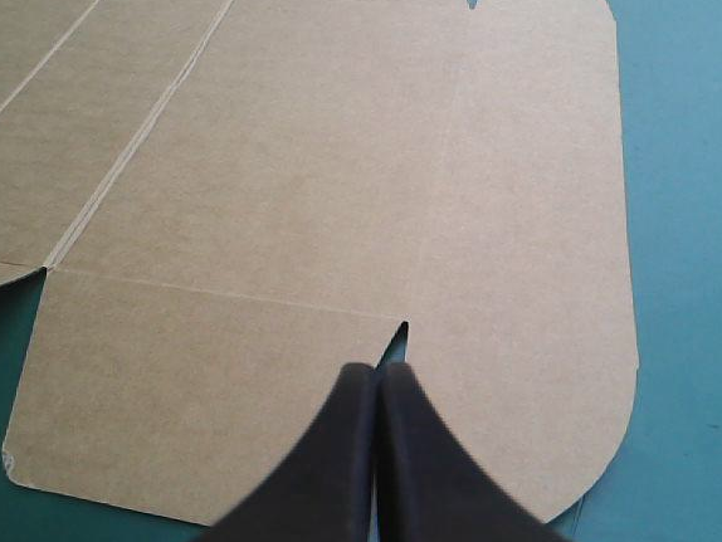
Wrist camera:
Between pixel (572, 537) and pixel (264, 216), the one closer to the camera is pixel (572, 537).
The distance between the lens and pixel (219, 336) is 28.4cm.
The range from the camera to pixel (420, 438) is 9.1cm.
Pixel (4, 498) sits 24.7cm from the camera.
Pixel (420, 438) and pixel (572, 537) sit about 17.3cm from each other.
From the viewpoint of this photo, pixel (180, 503) is 24.2cm away.
Looking through the camera, pixel (715, 208) is about 32.2cm away.
